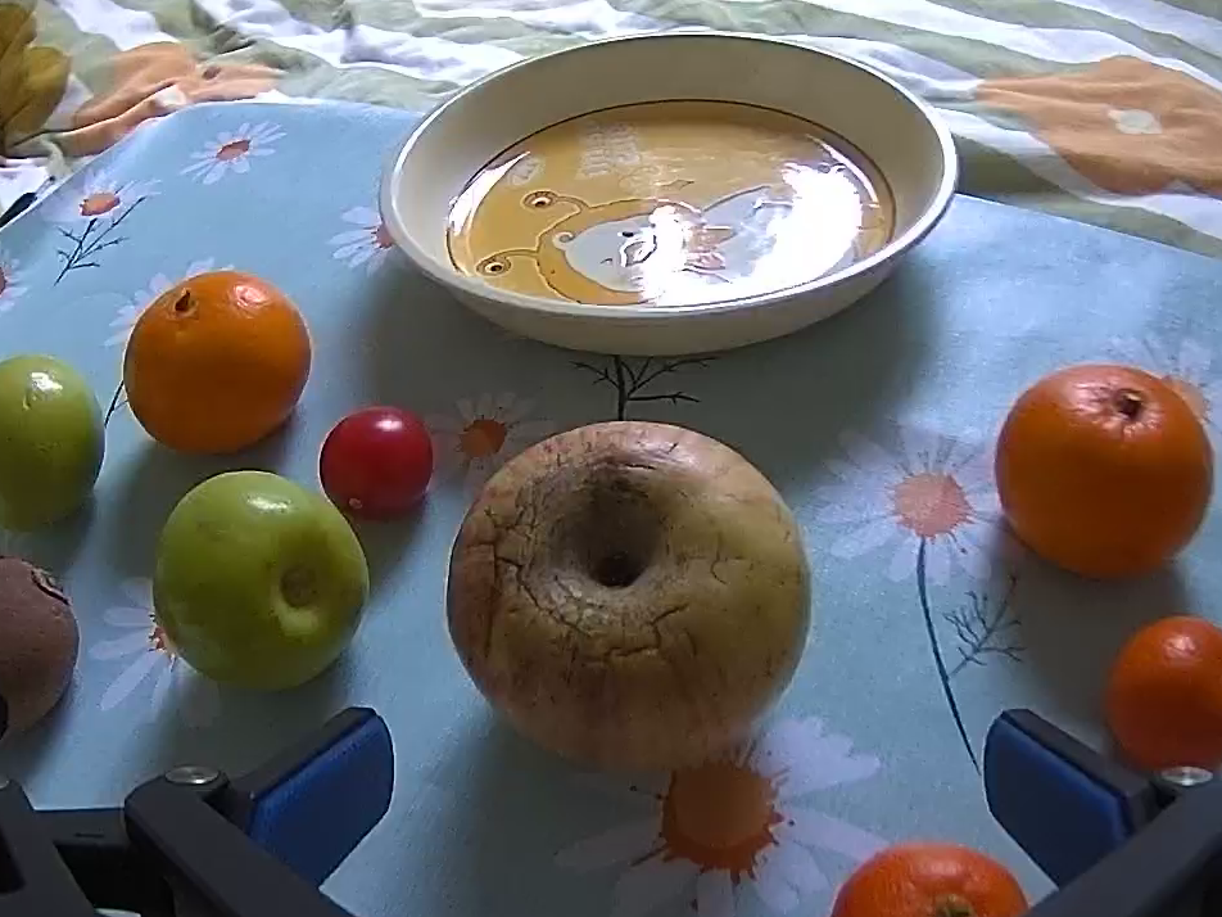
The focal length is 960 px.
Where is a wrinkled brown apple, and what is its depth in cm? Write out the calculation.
Pixel: (628, 592)
Endpoints: (462, 521), (796, 665)
Apparent span = √((796 - 462)² + (665 - 521)²) = 364 px
Actual span ≈ 7.1 cm
Depth = focal length · actual span / apparent span = 960 · 7.1 / 364 = 18.7 cm
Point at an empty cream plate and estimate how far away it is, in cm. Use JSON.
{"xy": [927, 147], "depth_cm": 32.2}
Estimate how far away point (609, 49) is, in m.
0.383
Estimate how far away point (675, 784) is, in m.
0.208
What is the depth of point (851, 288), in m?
0.271
